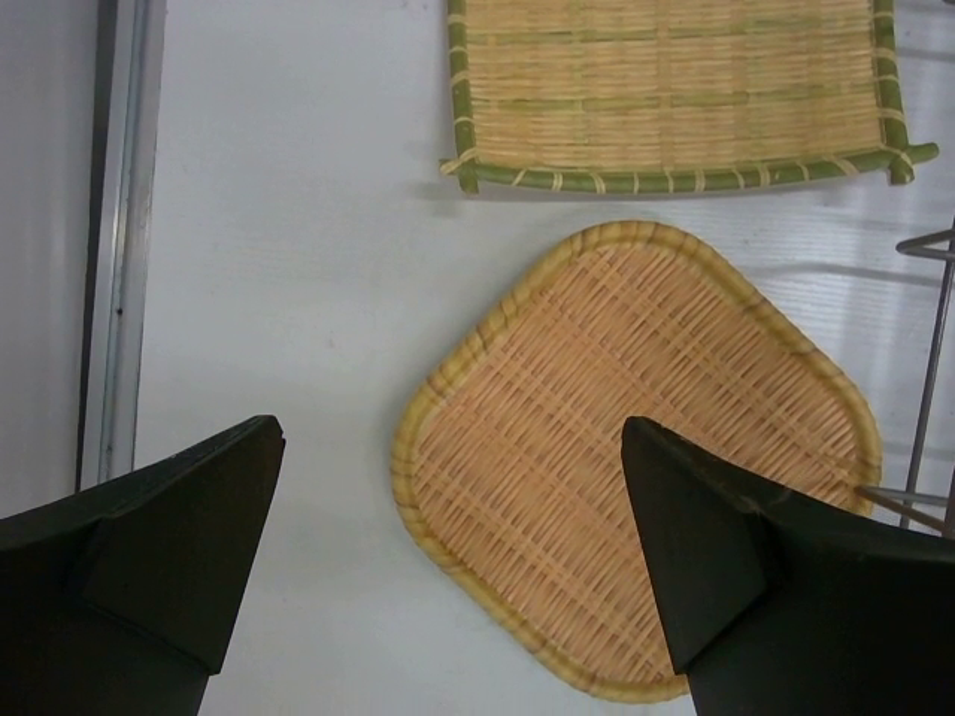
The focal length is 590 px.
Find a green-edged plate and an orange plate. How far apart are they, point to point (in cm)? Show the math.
Green-edged plate: at (672, 88), depth ≈ 28.3 cm
Orange plate: at (582, 463), depth ≈ 29.2 cm
Difference in the image plane ≈ 18.9 cm
Depth difference = 29.2 - 28.3 = 0.9 cm
Total distance = √(difference in the image plane² + depth difference²) = √(18.9² + 0.9²) = 18.9 cm
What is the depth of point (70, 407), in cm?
36.0
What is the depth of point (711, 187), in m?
0.278
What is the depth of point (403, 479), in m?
0.278
